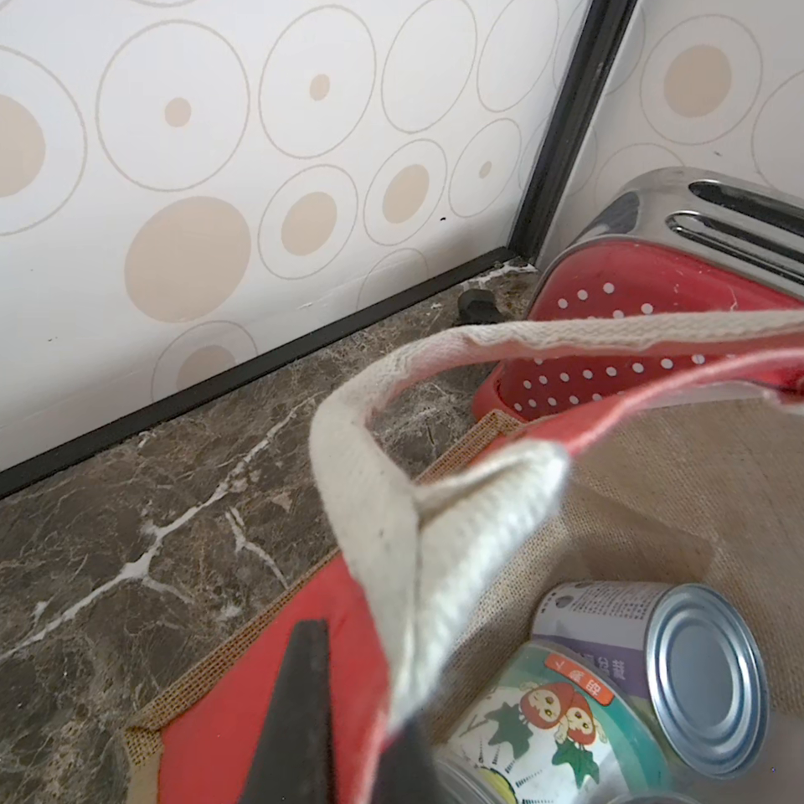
Width across the silver-ended can located at (x=665, y=639), please.
A: 12.3 cm
B: 6.1 cm
Answer: B
